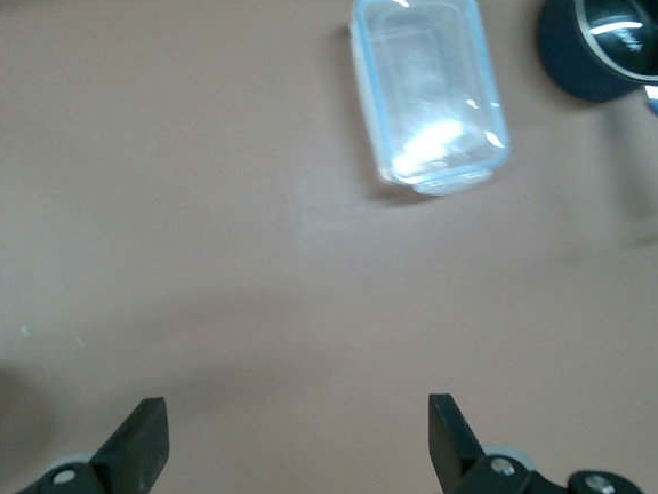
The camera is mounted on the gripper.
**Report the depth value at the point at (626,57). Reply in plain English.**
Roughly 19.5 in from the viewpoint.

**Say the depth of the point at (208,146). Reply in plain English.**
About 19.7 in from the camera.

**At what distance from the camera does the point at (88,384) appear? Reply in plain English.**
19.3 in.

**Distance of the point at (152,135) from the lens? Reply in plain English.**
That's 19.4 in.

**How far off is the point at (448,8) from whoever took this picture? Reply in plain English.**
I'd say 18.0 in.

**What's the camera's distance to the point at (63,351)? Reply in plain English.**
It's roughly 19.2 in from the lens.

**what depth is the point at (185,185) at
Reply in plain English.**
The point at (185,185) sits about 19.6 in away.

